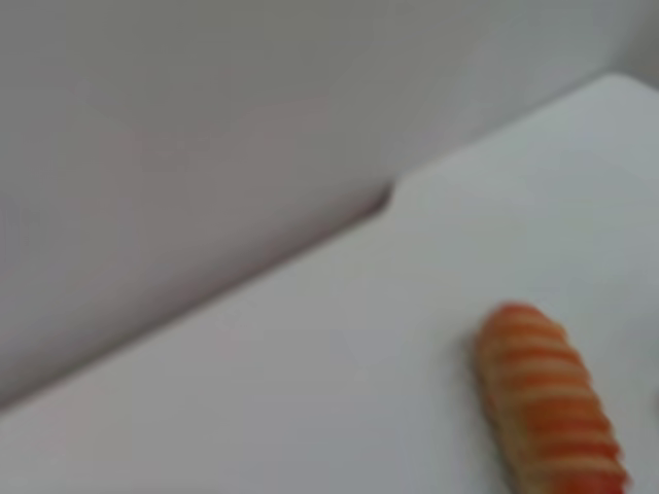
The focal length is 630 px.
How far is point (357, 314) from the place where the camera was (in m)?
0.424

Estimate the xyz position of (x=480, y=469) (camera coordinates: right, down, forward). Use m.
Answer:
(0.089, 0.124, 0.356)

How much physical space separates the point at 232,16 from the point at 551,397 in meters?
0.264

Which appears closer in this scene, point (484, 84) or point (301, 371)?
point (301, 371)

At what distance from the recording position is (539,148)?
0.598 m

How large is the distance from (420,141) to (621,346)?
0.221 m

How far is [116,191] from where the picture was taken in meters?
0.336

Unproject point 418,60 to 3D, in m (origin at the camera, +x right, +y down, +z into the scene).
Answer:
(0.068, -0.135, 0.448)

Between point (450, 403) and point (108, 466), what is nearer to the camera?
point (108, 466)

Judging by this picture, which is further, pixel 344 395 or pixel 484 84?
pixel 484 84

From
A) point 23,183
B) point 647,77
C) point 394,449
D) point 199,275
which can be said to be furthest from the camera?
point 647,77

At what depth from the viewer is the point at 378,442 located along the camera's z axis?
35.9cm

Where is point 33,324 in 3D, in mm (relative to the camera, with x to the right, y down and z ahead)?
(-163, 42, 357)

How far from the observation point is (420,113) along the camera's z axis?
500 mm

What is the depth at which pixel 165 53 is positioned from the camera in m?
0.300

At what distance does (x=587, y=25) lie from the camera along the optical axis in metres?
0.612

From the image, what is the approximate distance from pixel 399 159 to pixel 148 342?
0.256 m

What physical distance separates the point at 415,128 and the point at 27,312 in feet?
1.039

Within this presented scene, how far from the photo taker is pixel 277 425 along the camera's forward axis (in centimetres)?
35.8

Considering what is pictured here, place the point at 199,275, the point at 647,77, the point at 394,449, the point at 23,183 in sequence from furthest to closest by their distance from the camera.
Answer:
the point at 647,77 > the point at 199,275 > the point at 394,449 > the point at 23,183

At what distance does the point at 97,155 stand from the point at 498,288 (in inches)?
11.49

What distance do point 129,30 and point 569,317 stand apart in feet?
1.128

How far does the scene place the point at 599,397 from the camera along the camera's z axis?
402mm
